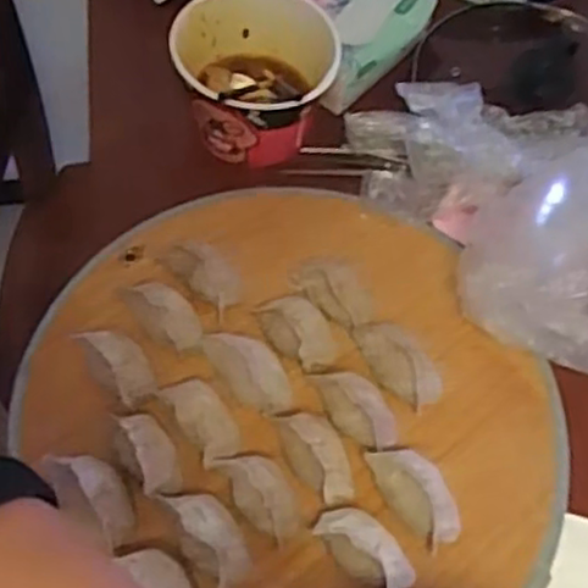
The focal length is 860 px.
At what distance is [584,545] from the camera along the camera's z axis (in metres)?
0.651

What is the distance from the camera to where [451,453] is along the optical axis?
0.679m

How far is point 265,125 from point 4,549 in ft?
1.476

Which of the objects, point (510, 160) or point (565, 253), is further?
point (510, 160)

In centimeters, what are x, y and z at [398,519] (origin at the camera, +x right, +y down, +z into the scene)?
(7.3, 15.6, 63.8)

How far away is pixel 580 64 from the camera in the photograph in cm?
83.6

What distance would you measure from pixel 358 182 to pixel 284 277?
0.116 metres

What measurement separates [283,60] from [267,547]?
1.388 feet

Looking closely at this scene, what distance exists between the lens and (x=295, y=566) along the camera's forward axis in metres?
0.621

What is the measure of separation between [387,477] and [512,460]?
0.341 ft

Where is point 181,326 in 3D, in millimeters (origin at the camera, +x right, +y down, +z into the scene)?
(-83, 22, 644)

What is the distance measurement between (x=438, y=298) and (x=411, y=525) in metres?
0.187

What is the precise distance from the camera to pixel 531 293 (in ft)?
2.100

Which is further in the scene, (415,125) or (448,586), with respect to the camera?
(415,125)

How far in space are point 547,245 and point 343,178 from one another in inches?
8.01

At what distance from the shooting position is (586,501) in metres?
0.660

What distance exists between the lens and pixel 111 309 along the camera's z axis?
698mm

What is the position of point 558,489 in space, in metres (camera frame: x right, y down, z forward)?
(0.191, 0.139, 0.654)

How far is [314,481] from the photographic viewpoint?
0.633 m

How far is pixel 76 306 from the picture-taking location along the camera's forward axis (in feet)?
2.302
